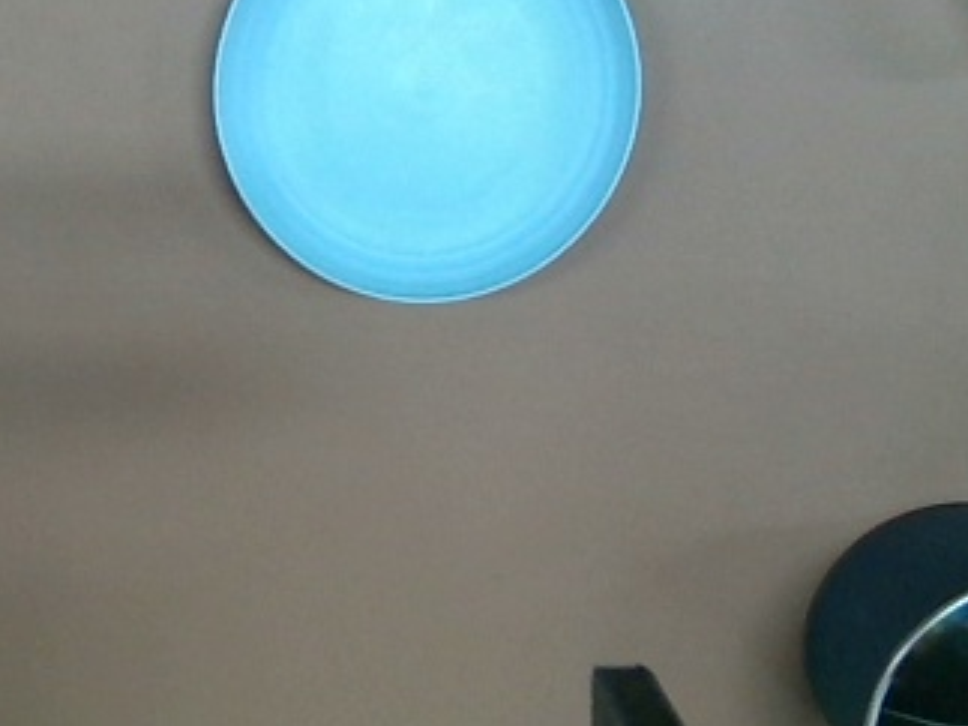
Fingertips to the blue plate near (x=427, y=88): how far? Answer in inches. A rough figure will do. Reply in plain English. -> About 17 inches from the blue plate.
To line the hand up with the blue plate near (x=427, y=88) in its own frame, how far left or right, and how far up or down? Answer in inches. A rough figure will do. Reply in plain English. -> Go 2 inches right and 4 inches up.
